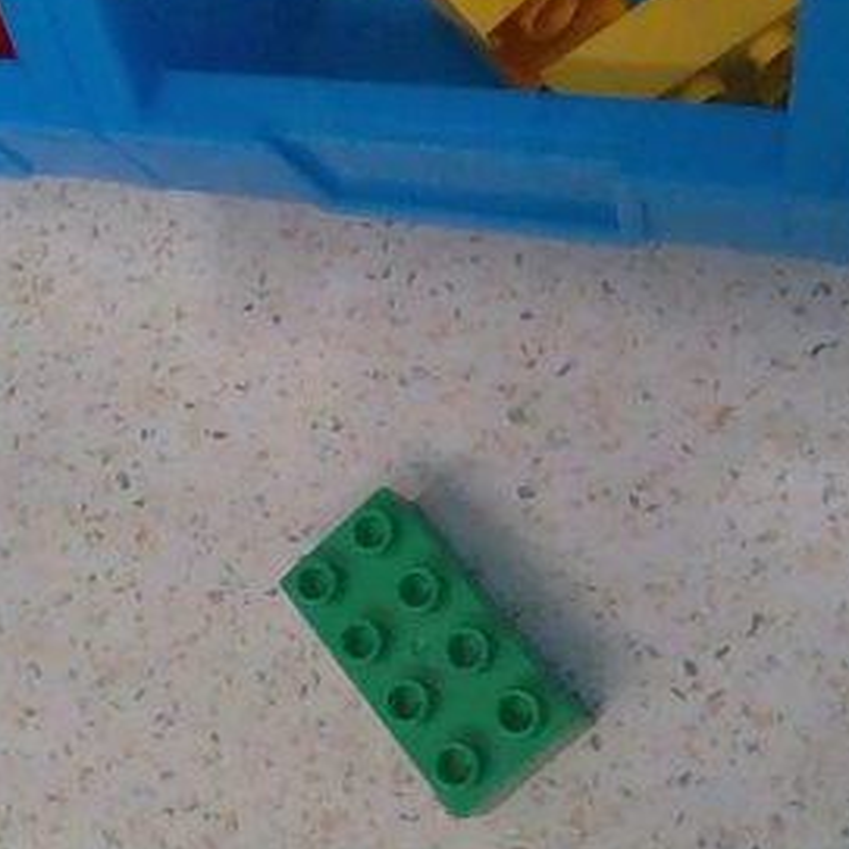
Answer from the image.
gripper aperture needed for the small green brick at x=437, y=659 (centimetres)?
3.2 centimetres
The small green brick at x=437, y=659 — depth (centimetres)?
24.9 centimetres
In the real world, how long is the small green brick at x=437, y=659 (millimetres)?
64 millimetres
